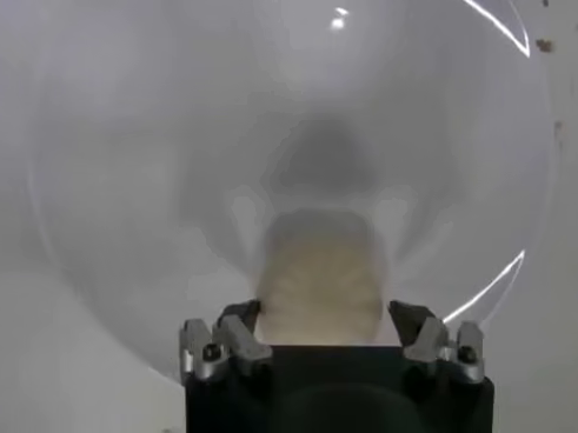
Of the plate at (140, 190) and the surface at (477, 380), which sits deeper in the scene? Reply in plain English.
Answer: Of the plate at (140, 190) and the surface at (477, 380), the one farther from the camera is the plate at (140, 190).
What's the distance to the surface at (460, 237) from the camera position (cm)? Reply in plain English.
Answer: Measured from the camera, the surface at (460, 237) is 25.5 cm away.
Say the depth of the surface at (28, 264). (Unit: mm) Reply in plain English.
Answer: The range from the camera to the surface at (28, 264) is 243 mm.
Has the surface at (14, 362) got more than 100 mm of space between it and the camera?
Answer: Yes
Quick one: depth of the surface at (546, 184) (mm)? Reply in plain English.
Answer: The camera is separated from the surface at (546, 184) by 238 mm.
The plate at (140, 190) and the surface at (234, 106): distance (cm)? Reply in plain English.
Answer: The surface at (234, 106) lies at a distance from the plate at (140, 190) of about 7.8 cm.
